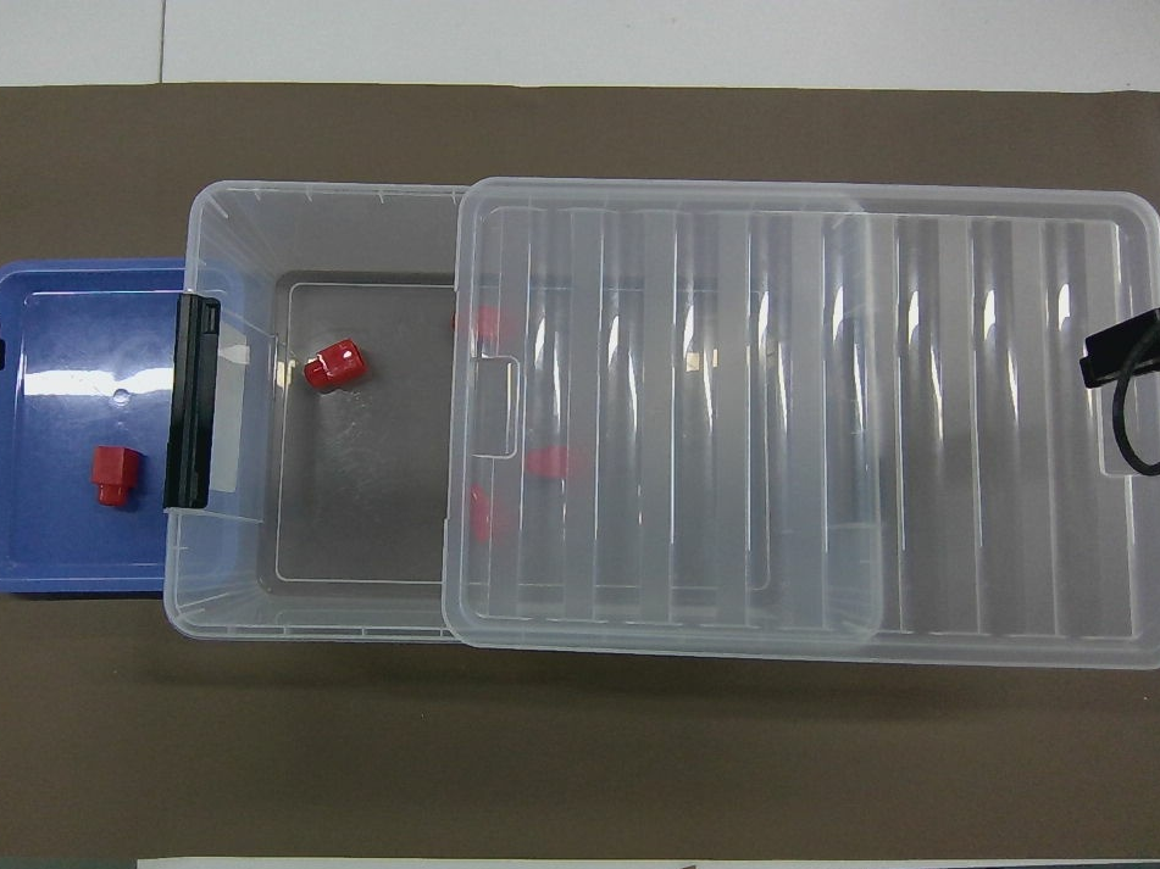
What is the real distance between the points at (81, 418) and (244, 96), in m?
0.381
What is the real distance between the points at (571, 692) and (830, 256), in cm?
47.5
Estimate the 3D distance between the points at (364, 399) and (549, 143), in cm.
33.7
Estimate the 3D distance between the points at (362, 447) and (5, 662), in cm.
41.1
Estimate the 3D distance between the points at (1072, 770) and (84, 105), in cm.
121.9
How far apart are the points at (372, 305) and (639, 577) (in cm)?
40.9
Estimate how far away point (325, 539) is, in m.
0.843
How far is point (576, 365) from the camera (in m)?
0.689
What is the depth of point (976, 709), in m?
0.824
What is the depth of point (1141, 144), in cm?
88.4
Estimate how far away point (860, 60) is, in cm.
90.4
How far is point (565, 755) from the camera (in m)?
0.819
